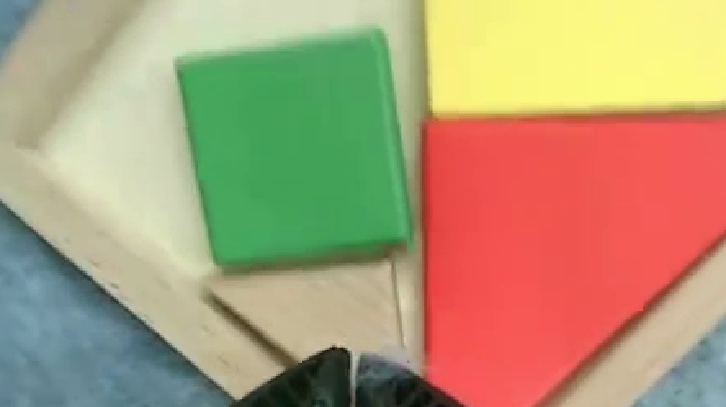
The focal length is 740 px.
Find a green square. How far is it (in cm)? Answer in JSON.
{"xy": [293, 147], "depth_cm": 12.3}
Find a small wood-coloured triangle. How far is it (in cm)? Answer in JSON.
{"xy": [316, 306], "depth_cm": 13.7}
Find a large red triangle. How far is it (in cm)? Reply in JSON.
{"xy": [592, 232], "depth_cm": 12.5}
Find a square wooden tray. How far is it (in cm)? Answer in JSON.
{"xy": [38, 87], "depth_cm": 12.7}
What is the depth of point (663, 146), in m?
0.12
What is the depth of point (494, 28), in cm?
11.9
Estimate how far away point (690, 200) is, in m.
0.12
